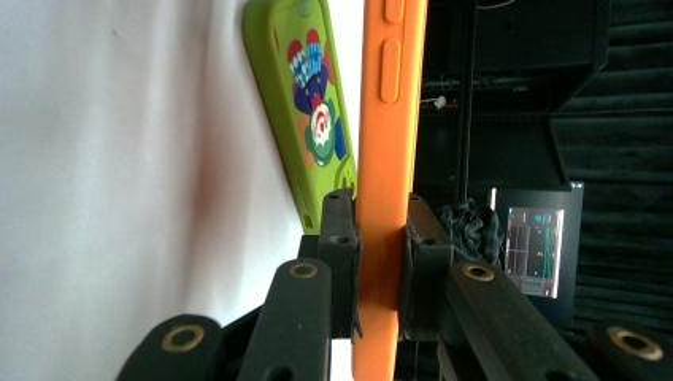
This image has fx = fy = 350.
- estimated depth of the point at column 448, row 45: 120.1cm
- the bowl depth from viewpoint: not in this picture
